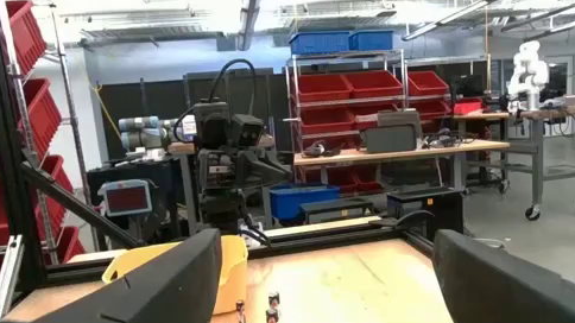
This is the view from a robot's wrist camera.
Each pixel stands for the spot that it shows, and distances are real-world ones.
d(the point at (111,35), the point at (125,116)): 1.1 m
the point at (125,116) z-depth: 4.6 m
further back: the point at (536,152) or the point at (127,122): the point at (536,152)
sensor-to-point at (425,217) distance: 0.8 m
